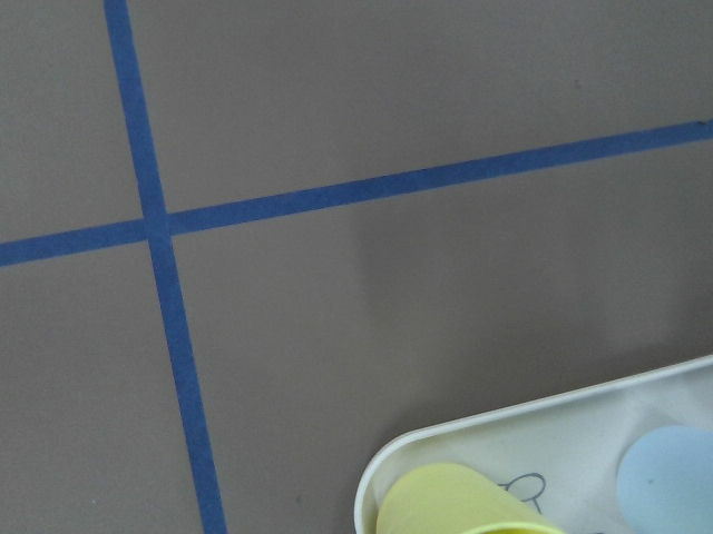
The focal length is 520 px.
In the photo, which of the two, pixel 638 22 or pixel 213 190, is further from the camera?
pixel 638 22

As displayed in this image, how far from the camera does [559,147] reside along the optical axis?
0.247m

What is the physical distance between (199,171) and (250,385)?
97mm

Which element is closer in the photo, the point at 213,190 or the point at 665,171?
the point at 213,190

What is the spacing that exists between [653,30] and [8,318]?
0.327 metres

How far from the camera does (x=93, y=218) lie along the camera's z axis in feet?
0.737

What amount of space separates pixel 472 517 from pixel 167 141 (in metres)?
0.193

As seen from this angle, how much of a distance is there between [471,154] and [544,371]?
10.7 centimetres

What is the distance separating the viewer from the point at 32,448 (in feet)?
0.721

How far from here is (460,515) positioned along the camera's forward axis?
0.172m

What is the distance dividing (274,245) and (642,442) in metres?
0.192

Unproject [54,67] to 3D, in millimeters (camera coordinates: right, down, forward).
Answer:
(-132, -88, 224)

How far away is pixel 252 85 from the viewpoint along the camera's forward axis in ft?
0.764

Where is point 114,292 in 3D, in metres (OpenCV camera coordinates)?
(-0.105, 0.010, 0.225)

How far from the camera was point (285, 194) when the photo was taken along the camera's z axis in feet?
0.765

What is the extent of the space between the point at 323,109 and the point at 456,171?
0.067 meters

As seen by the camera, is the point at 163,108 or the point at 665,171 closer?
the point at 163,108

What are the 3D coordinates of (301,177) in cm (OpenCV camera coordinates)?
(-2.5, -4.2, 23.4)

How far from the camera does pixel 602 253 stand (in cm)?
24.8

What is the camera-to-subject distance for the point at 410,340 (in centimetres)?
23.7

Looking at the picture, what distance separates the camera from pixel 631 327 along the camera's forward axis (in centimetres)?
24.8
